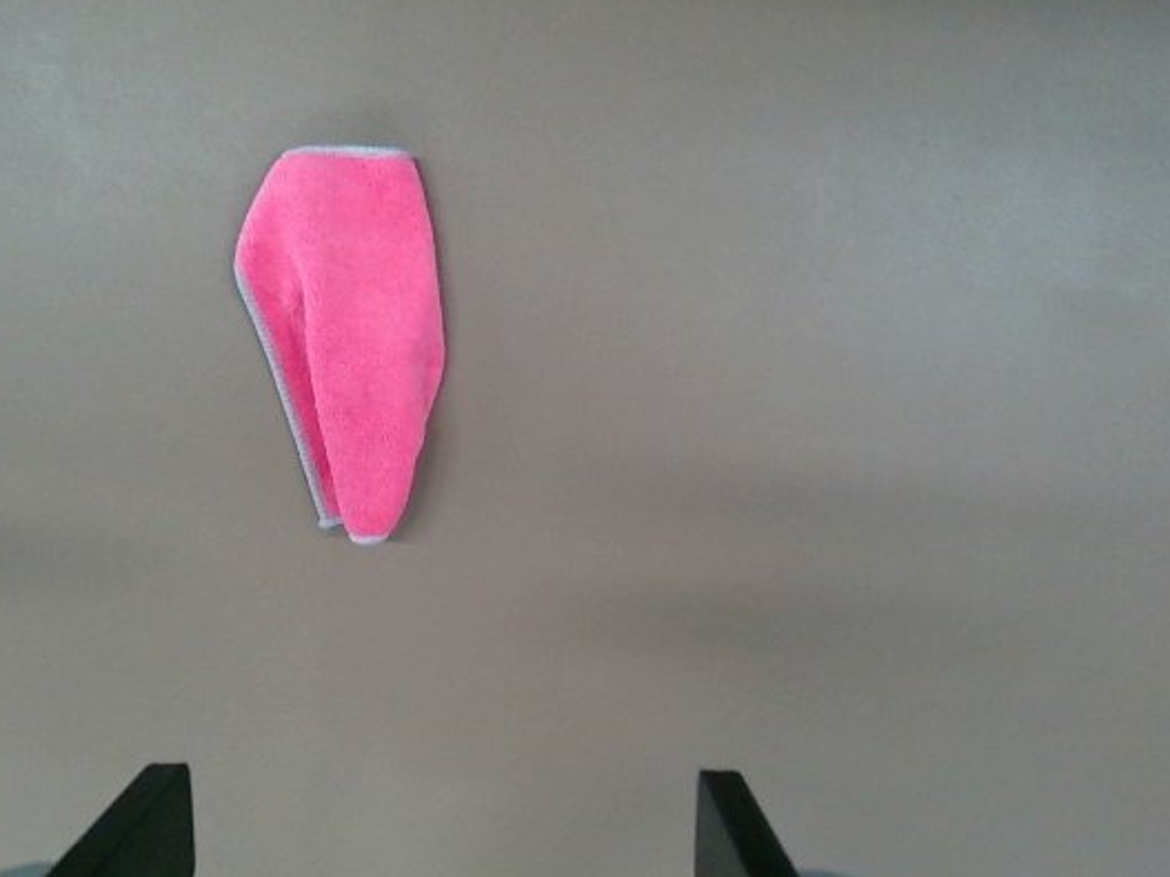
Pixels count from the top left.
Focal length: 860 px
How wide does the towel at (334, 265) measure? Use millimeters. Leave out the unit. 114
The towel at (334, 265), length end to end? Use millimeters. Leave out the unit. 245
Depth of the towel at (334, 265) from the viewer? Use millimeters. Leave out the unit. 522
